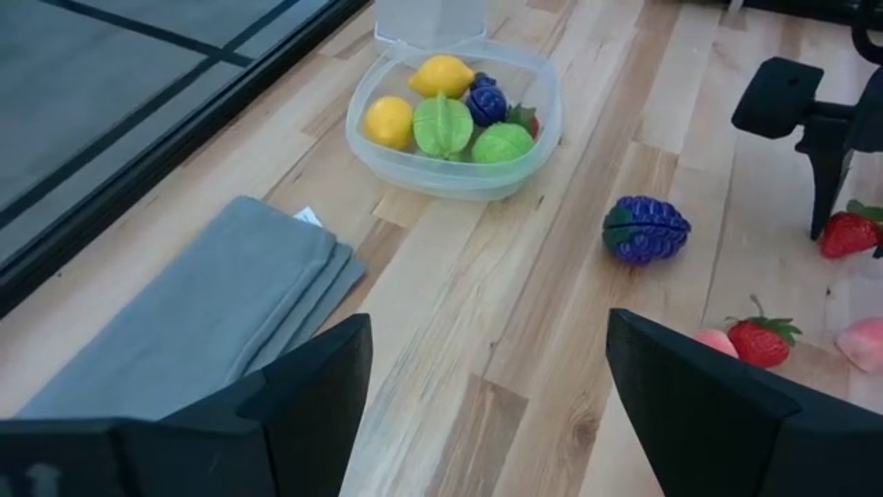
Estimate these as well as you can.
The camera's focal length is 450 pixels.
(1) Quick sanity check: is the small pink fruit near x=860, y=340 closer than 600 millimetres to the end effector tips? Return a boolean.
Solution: true
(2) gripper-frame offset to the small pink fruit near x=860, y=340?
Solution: right 247 millimetres, down 89 millimetres, forward 145 millimetres
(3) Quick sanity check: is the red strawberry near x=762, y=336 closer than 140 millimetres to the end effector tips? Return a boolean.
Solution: false
